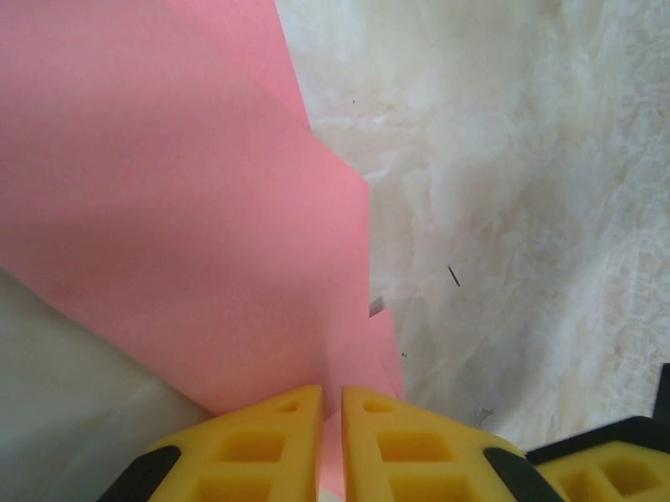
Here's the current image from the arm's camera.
How far from the camera would you say pixel (x=227, y=450) is?
Pixel (x=227, y=450) appears at a camera distance of 69 millimetres.

Check whether the distance from the camera to pixel (x=619, y=414) is below 100 millimetres.
no

For this image, determine the depth of pixel (x=240, y=42).
The camera depth at pixel (x=240, y=42) is 73 millimetres.

Find the distance between pixel (x=561, y=37) and the camera.
The camera depth at pixel (x=561, y=37) is 157 millimetres.

Tell me the distance between the camera and pixel (x=399, y=157).
The camera depth at pixel (x=399, y=157) is 105 millimetres.

